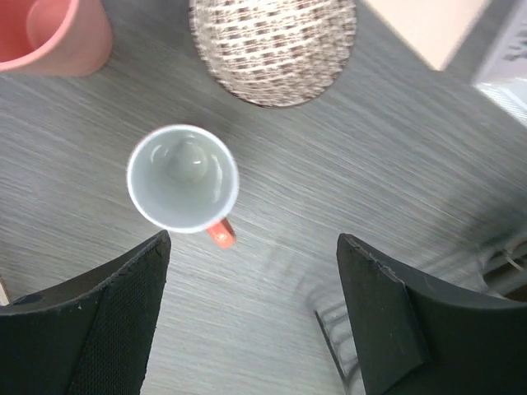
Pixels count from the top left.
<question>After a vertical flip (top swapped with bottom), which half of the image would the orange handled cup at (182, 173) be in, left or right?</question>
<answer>left</answer>
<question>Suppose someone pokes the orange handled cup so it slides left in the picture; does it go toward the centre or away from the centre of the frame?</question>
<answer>away from the centre</answer>
